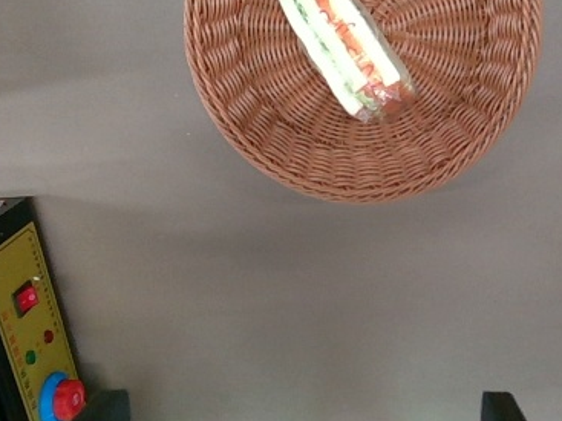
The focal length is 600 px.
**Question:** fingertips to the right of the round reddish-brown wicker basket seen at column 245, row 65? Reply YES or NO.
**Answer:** YES.

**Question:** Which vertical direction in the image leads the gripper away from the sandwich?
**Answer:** Down.

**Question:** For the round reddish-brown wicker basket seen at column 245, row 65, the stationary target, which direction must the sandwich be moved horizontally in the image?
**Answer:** Left.

